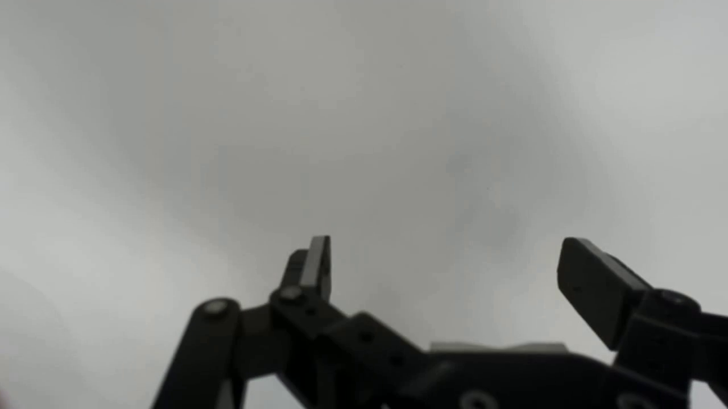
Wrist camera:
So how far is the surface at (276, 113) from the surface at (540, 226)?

Roughly 19.0 cm in a straight line.

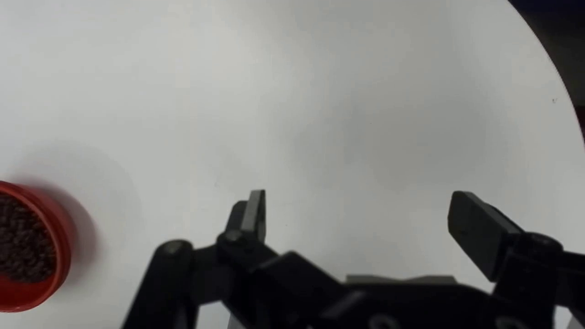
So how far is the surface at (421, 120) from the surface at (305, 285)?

Roughly 34.0 cm in a straight line.

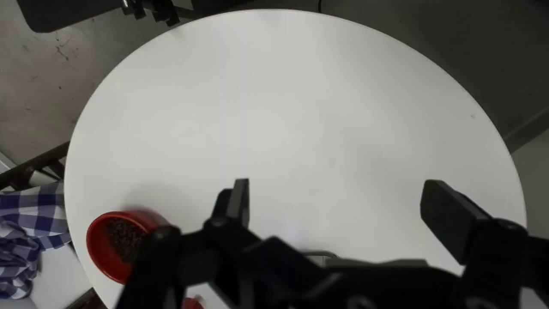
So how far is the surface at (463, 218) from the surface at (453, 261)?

Roughly 52.8 cm in a straight line.

